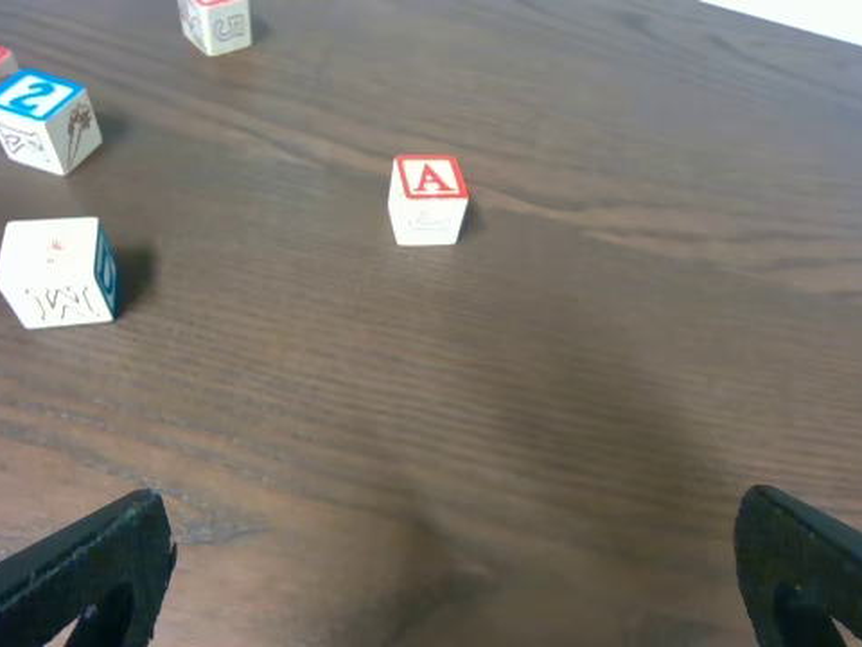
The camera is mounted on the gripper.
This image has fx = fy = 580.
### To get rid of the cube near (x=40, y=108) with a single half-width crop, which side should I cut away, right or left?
left

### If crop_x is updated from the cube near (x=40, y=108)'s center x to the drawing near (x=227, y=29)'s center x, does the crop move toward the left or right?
right

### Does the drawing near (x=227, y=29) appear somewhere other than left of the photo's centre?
no

